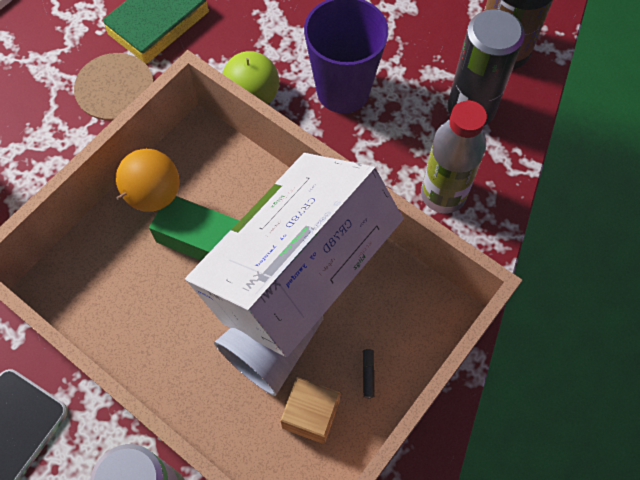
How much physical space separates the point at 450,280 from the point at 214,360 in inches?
9.49

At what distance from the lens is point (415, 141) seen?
0.827 meters

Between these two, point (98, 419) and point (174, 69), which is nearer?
point (98, 419)

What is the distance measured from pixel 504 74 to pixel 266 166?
10.12 inches

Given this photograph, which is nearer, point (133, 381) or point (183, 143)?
point (133, 381)

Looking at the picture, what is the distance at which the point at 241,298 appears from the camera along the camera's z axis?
0.609m

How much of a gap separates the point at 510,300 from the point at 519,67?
90.0 centimetres

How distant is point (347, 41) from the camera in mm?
823

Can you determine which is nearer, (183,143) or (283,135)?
(283,135)

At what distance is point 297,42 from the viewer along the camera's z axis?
879mm

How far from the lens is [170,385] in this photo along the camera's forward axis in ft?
2.355

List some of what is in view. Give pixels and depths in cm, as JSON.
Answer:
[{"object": "battery", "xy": [368, 374], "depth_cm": 71.2}, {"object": "cup", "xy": [345, 42], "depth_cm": 82.4}]

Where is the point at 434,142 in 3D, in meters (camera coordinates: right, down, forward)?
(0.105, -0.089, 0.709)

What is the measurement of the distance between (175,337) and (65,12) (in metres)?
0.421

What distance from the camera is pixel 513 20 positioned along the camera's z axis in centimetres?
72.5

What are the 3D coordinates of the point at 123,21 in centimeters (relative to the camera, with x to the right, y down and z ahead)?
(-21.9, -24.3, 86.0)

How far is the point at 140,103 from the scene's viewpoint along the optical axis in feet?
2.484

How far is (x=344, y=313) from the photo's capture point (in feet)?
2.449
